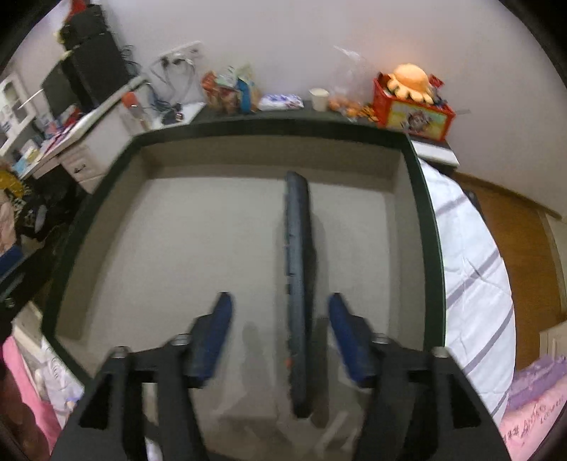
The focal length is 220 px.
The straight-line distance between the black remote control near (297, 270) and the dark-rimmed box near (426, 199) is 90 millimeters.
The camera sees the dark-rimmed box near (426, 199) at a depth of 109 millimeters.
The segment joining point (186, 365) and point (136, 125) has a length of 1123 millimeters.
